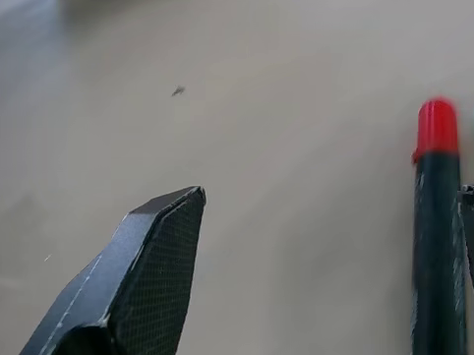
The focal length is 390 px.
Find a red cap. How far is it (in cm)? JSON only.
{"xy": [436, 116], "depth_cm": 15.7}
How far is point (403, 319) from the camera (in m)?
0.13
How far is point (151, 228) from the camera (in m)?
0.07
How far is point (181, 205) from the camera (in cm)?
8.5
